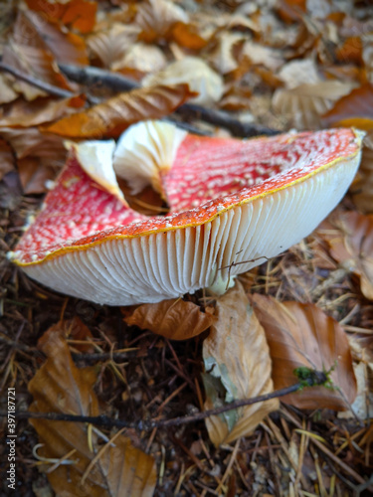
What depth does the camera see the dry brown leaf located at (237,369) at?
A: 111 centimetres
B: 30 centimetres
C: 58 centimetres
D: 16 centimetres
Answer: D
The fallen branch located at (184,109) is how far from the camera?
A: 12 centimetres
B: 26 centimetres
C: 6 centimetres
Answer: B
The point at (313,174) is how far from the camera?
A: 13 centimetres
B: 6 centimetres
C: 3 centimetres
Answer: A
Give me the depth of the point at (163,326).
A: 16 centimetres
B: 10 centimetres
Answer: A
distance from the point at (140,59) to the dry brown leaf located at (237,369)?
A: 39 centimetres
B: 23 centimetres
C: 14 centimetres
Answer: B
